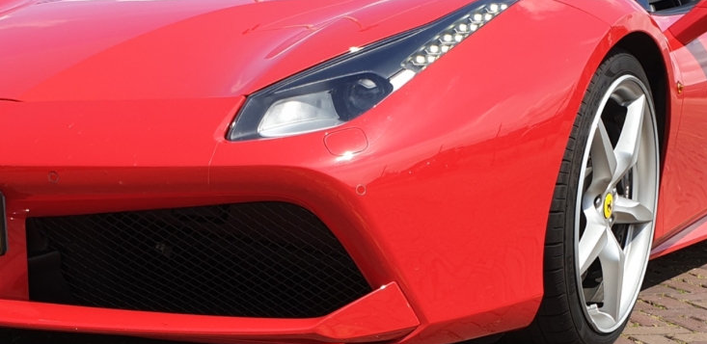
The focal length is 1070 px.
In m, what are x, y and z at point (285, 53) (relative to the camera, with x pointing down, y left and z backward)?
(-0.24, 0.14, -2.14)

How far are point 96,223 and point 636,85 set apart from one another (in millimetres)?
1416

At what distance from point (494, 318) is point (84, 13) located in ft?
4.03

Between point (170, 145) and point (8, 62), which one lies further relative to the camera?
point (8, 62)

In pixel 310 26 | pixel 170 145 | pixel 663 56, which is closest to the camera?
pixel 170 145

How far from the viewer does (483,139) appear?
209cm

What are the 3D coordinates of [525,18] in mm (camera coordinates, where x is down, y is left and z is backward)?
(-332, -371, -2324)

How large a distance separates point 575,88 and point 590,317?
0.59 m

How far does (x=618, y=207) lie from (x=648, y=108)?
27cm

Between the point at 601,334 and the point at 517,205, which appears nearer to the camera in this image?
the point at 517,205

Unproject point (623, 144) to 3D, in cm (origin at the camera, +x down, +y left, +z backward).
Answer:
(-7, -68, -275)

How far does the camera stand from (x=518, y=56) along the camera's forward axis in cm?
224

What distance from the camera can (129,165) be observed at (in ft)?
6.25

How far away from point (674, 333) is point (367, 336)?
1.29 m

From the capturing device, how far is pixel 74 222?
2045mm

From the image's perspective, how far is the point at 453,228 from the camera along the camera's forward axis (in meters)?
2.06

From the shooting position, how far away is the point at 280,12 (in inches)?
96.3

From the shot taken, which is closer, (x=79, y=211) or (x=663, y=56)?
(x=79, y=211)

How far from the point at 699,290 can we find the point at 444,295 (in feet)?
5.79

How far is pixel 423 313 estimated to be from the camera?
6.67ft

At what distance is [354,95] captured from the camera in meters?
2.00

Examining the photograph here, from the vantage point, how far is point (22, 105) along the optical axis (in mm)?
2082

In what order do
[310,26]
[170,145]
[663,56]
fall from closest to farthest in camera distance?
[170,145] < [310,26] < [663,56]
